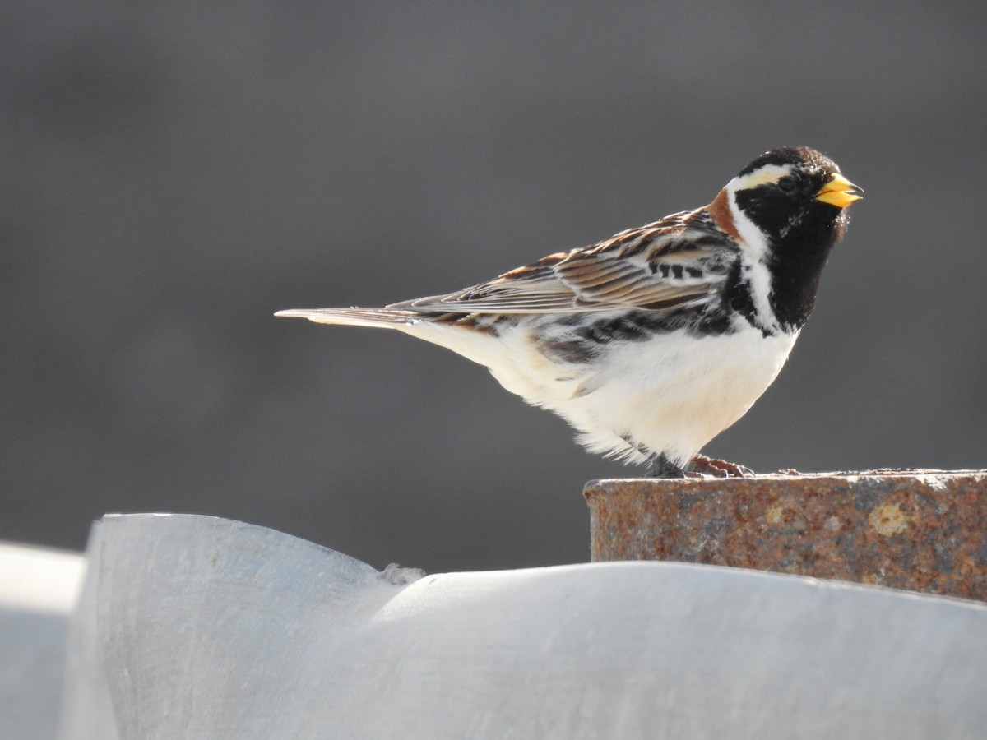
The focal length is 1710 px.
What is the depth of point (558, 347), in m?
0.426
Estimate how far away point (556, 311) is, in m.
0.435
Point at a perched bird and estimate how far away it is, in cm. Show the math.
Pixel: (651, 312)
Edge pixels: (280, 312), (845, 230)
Span in the image = sqrt((845 - 280)^2 + (312 - 230)^2) = 571 px
Physical span ≈ 14.0 cm
Depth = focal length * physical span / span in the image = 1710 * 14.0 / 571 = 41.9 cm
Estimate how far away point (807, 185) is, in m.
0.421
